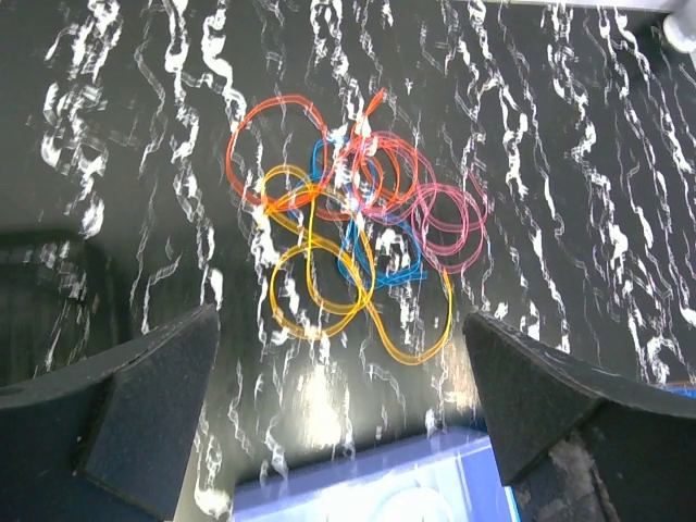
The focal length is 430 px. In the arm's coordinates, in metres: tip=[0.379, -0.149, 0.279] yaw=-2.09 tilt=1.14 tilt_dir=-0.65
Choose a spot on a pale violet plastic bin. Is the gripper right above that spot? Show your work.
Pale violet plastic bin: pixel (440, 477)
Spot straight below the gripper: (270, 354)
Error right in the image ≈ 0.170 m
Error up in the image ≈ -0.114 m
Image right, in the arm's axes = (cos(yaw), sin(yaw)) = (cos(-2.09), sin(-2.09)) = (-0.496, -0.868)
Image up, in the arm's axes = (-sin(yaw), cos(yaw)) = (0.868, -0.496)
Move = error right * image right + error up * image up = 0.170 * (-0.496, -0.868) + (-0.114) * (0.868, -0.496) = (-0.183, -0.091) m
New position = tip + move = (0.379, -0.149) + (-0.183, -0.091) = (0.196, -0.240) m
Distance to move = sqrt((-0.183)^2 + (-0.091)^2) = 0.204 m
Lined up (within 0.02 m)? 0.204 >= 0.02, so no
